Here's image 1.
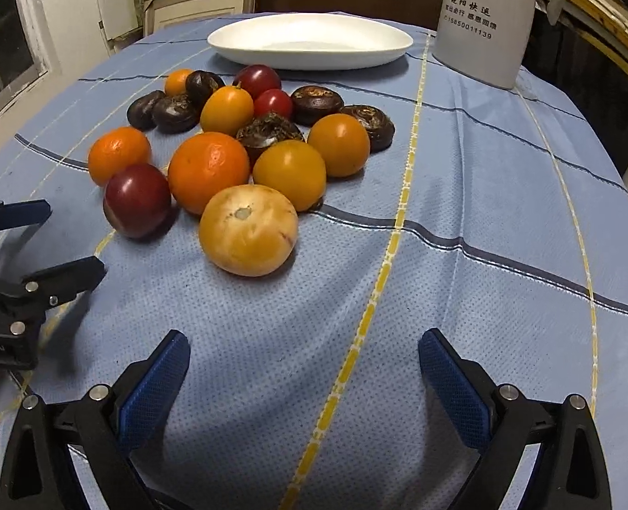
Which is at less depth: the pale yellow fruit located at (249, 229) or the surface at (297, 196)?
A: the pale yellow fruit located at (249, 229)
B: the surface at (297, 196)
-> A
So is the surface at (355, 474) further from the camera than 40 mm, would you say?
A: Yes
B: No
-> A
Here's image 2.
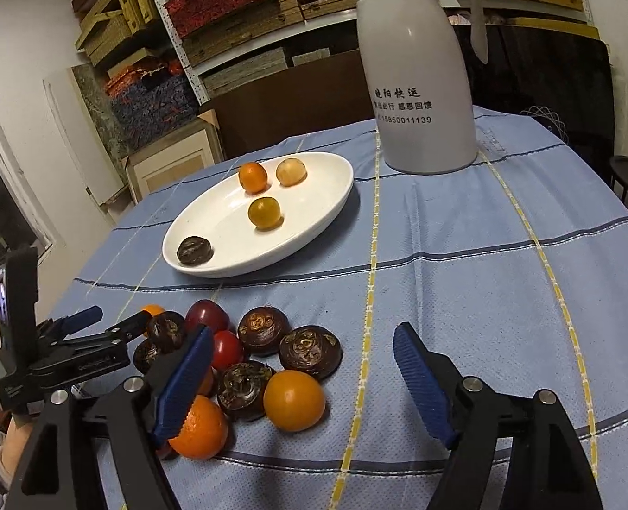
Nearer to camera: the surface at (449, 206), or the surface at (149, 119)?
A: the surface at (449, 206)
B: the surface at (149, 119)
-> A
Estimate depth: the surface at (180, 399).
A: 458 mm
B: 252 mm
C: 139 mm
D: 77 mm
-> D
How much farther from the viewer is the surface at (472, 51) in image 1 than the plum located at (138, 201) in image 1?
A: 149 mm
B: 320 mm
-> A
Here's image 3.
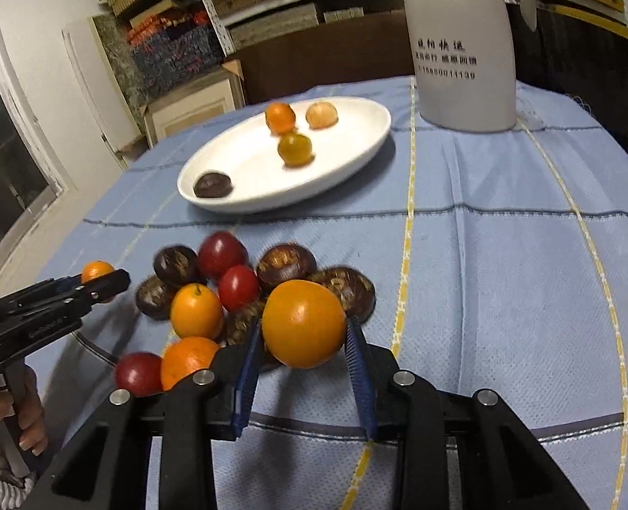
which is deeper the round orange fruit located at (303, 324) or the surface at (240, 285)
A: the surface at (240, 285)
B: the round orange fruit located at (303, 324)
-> A
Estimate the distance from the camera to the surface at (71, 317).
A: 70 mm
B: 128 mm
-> B
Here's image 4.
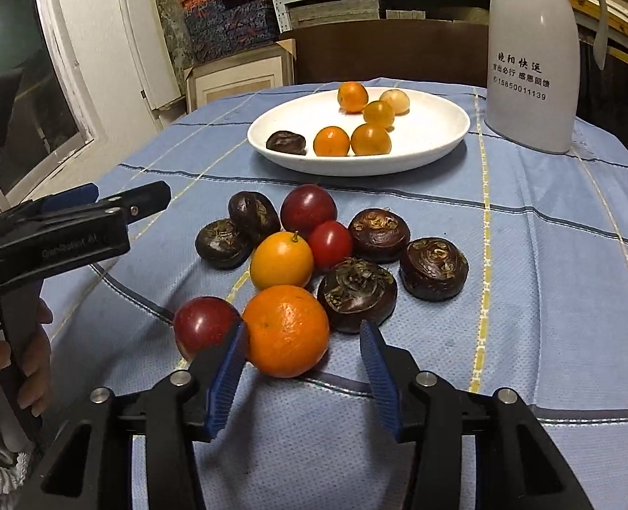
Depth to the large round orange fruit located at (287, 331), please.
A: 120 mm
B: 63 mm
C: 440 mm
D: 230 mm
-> A
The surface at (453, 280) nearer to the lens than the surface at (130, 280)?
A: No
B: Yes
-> B
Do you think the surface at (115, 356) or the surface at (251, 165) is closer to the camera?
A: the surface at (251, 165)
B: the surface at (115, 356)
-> B
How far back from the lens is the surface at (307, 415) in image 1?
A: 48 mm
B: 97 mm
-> B
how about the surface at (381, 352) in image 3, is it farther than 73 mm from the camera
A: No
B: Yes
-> B
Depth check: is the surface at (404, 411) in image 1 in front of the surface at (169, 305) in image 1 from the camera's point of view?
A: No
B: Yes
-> B
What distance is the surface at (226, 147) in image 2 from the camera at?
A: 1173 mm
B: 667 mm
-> A
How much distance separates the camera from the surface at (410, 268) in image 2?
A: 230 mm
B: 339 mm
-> A
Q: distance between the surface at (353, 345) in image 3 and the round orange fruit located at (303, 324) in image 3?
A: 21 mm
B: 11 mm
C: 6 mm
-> A
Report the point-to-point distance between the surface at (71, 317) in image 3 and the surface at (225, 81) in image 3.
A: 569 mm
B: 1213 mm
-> B
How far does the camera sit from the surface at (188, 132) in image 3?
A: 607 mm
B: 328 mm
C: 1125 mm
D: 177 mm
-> A
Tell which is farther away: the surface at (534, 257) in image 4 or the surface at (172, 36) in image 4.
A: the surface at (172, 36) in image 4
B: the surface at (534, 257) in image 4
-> A
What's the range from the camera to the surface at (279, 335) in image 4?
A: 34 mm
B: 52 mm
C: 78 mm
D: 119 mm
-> D
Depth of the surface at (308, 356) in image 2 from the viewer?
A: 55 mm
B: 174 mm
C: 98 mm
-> B
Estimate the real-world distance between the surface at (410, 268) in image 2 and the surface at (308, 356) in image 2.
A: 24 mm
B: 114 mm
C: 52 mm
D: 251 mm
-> B
